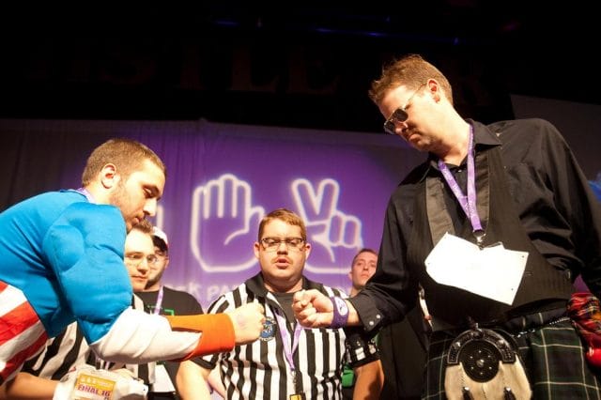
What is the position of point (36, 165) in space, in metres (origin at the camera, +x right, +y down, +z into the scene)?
(-2.98, -0.39, 5.76)

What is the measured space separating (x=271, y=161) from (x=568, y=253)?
4481mm

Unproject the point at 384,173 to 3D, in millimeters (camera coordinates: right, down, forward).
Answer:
(999, -318, 6066)

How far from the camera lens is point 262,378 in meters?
2.61

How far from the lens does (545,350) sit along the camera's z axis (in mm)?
1521

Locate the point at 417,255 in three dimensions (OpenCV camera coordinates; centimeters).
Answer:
(42, 20, 184)

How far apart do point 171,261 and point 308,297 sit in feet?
12.5

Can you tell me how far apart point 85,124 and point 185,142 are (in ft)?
3.79

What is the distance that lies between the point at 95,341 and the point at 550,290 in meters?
1.38

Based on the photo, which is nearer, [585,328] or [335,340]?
[585,328]

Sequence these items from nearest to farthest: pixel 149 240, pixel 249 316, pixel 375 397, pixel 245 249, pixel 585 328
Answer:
1. pixel 585 328
2. pixel 249 316
3. pixel 375 397
4. pixel 149 240
5. pixel 245 249

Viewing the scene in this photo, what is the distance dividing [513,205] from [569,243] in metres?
0.21

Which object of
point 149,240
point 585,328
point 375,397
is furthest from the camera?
point 149,240

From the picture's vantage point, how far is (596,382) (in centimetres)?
151

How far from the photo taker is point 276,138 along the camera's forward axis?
19.7 feet

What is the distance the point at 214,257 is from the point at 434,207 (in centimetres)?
393

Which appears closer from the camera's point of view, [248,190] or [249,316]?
[249,316]

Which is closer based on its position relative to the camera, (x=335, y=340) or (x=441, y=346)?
(x=441, y=346)

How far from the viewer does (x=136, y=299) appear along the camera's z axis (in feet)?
10.1

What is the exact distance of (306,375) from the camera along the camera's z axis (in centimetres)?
264

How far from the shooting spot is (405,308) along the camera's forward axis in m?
2.03

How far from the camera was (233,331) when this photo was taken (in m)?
1.81

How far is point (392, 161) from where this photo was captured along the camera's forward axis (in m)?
6.13
